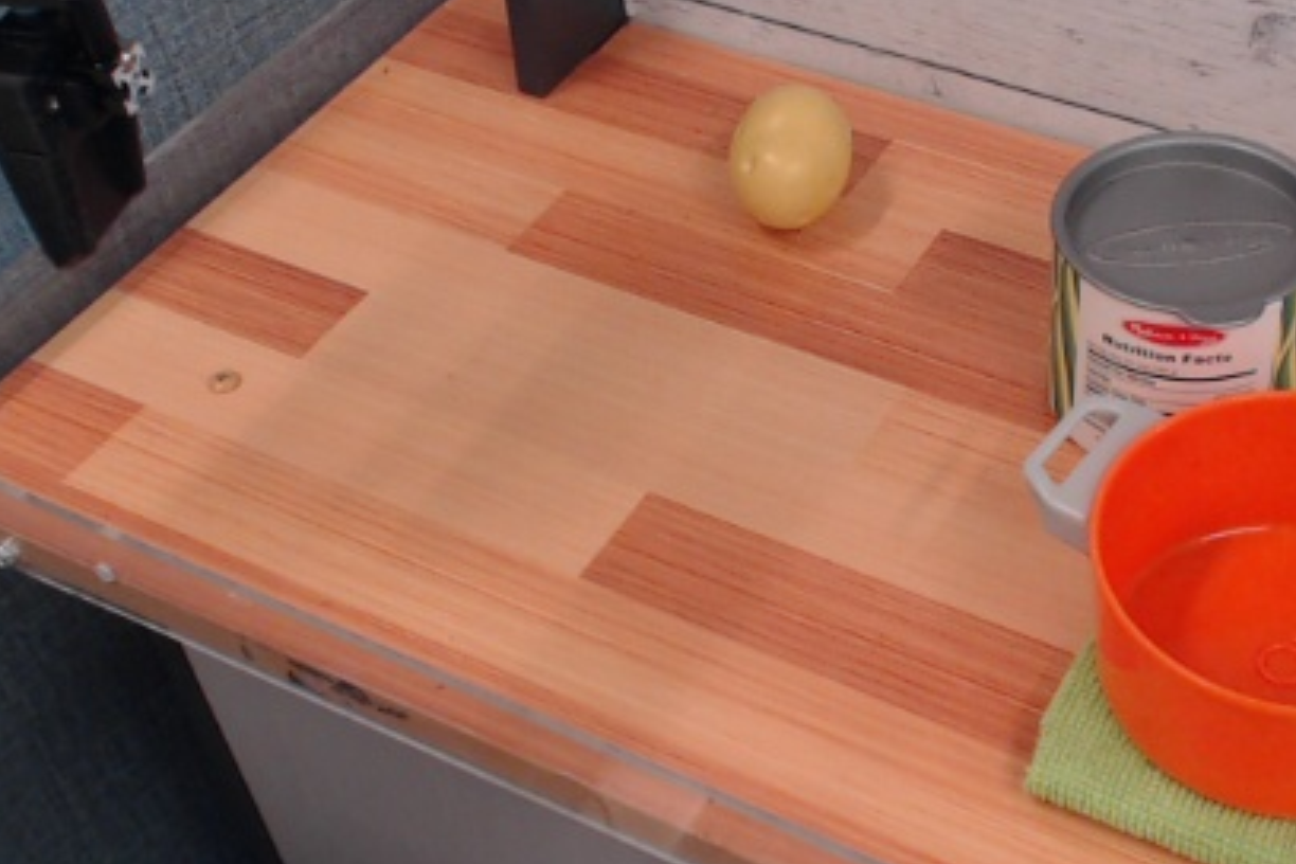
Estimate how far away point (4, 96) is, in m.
0.347
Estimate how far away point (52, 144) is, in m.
0.356
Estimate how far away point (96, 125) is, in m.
0.382
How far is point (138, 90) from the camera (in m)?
0.359
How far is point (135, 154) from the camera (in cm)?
38.8
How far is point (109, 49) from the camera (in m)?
0.352
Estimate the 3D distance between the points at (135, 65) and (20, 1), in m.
0.024
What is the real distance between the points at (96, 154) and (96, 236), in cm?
1.7
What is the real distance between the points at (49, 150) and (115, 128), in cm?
2.8
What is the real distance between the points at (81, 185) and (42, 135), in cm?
1.6
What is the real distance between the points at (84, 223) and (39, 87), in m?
0.034
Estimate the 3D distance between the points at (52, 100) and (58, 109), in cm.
0.3
